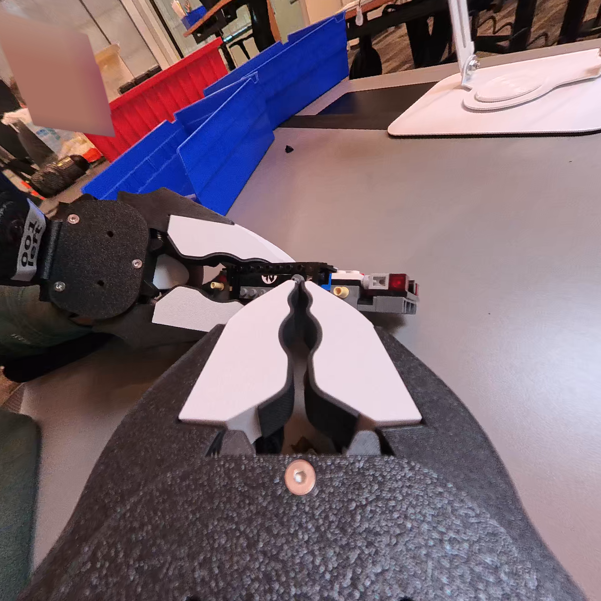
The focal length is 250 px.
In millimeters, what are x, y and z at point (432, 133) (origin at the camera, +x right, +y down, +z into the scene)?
(154, -194, 294)

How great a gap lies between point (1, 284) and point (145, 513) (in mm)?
140

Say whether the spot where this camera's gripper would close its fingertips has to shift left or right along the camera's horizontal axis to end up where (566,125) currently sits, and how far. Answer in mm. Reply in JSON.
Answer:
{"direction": "right", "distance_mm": 234}

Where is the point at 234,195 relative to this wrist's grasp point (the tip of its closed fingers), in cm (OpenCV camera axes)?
(-10.2, -15.6, 24.8)

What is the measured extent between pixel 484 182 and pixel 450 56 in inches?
98.97

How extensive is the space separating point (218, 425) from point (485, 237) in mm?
215

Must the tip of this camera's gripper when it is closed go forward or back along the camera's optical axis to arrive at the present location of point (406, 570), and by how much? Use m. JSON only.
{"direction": "back", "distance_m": 0.105}

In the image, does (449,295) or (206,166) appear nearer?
(449,295)

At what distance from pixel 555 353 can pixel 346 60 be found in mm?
715

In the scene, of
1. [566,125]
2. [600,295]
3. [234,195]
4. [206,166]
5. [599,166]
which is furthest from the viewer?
[234,195]

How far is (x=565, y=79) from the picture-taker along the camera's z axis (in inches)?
10.06

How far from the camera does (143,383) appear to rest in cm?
22.7

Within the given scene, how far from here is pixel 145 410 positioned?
2.61 inches

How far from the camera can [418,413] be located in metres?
0.07

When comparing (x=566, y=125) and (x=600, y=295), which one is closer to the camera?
(x=600, y=295)

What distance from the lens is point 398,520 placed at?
44mm

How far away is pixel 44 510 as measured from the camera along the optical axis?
185 mm

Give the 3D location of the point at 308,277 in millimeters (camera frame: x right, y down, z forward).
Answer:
(5, -14, 154)

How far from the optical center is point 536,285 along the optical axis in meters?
0.15

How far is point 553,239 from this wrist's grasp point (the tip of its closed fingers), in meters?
0.17

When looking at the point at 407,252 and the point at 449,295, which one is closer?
the point at 449,295

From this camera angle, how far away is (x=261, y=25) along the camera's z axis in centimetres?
275.9

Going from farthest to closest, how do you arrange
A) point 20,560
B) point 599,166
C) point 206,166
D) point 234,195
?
point 234,195 > point 206,166 > point 599,166 > point 20,560

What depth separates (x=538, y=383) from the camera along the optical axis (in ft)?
0.41

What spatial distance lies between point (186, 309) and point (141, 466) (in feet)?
0.39

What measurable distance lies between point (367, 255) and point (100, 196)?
441mm

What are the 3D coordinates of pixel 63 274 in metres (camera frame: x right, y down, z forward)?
(-0.138, -0.015, 0.146)
